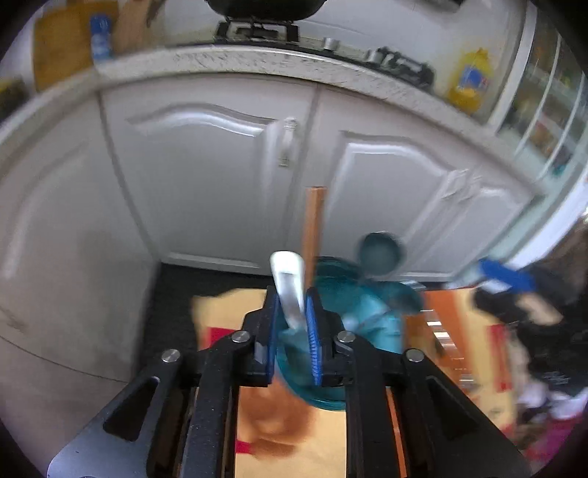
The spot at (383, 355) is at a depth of 6.9 centimetres.
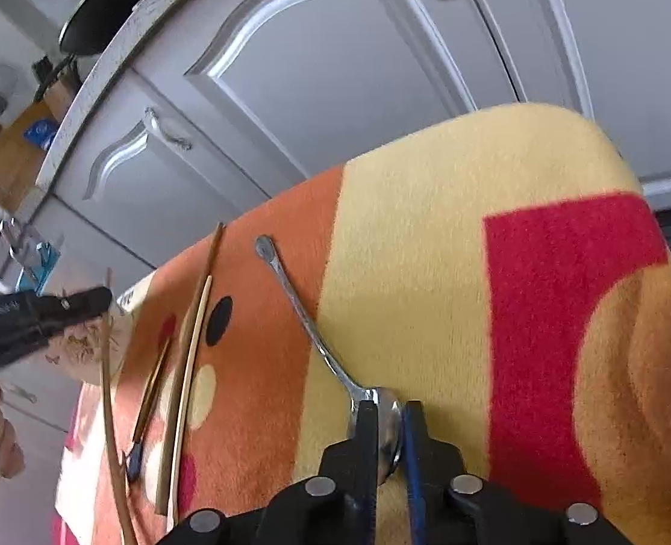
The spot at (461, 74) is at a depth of 42.1 centimetres.
